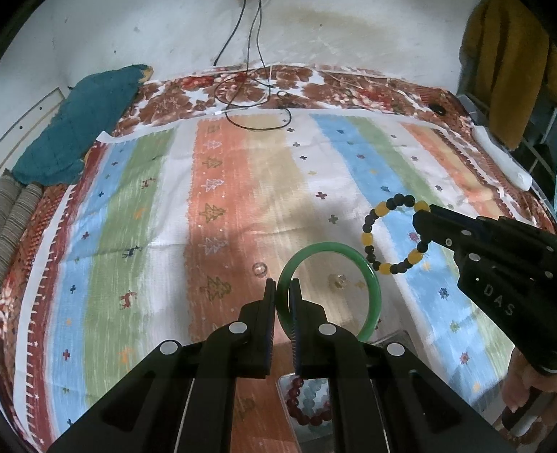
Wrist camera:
Pixel [289, 370] is at a depth of 20.9 cm.
Pixel [101, 220] is at a depth of 32.4 cm.
Pixel [249, 42] is at a depth of 65.0 cm.
